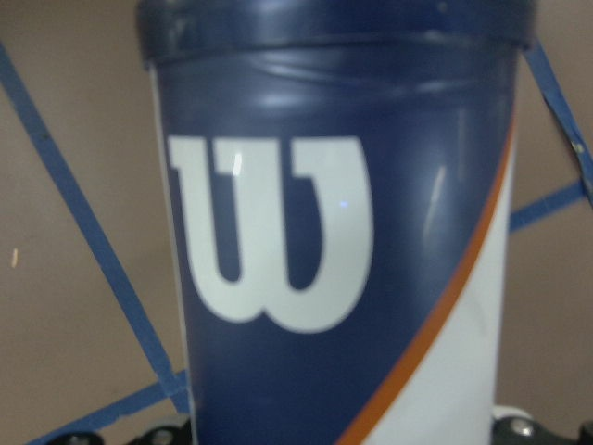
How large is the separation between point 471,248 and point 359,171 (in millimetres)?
37

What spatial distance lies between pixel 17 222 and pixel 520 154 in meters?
0.259

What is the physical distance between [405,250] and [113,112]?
183mm

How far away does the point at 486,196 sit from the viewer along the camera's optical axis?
0.106 meters

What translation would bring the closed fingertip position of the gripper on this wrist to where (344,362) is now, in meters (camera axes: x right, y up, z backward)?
(-0.003, 0.032, 0.079)

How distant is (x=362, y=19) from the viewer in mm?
84

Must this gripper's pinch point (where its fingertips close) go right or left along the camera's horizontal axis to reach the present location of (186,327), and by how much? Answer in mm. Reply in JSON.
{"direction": "left", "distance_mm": 38}

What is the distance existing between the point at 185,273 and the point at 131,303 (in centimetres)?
13.3

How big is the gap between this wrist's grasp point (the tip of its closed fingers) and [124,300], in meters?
0.119

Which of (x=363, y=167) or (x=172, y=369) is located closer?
(x=363, y=167)

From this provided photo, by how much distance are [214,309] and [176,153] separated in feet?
0.124

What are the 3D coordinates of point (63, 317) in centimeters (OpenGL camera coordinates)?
(-12.0, -4.8, -22.1)

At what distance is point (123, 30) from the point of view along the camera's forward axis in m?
0.213

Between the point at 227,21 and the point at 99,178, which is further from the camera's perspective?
the point at 99,178

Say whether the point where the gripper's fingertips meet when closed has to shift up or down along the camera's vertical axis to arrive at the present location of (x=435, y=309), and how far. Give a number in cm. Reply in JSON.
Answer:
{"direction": "up", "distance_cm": 4.0}

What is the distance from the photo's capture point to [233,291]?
8.6cm

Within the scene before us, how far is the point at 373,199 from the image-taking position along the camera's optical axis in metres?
0.083

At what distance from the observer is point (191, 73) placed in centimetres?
9.6

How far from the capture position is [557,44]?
21.8 cm

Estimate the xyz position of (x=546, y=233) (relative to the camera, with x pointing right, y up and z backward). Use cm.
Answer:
(13.0, -0.5, -22.4)

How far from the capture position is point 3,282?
219 millimetres

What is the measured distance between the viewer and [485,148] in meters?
0.103

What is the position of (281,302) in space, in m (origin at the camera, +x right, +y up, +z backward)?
(-0.003, -0.015, -0.082)

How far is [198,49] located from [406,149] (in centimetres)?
4.9
